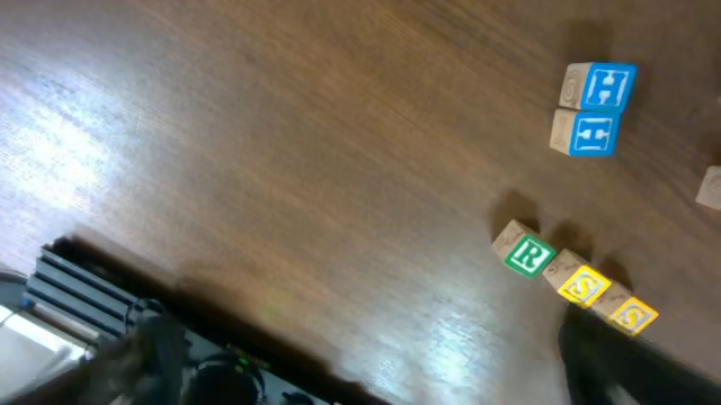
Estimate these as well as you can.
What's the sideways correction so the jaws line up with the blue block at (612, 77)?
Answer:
16.7 cm right
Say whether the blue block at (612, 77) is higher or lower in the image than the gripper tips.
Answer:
higher
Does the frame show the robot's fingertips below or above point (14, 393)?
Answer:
above
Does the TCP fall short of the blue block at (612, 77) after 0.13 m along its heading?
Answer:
yes
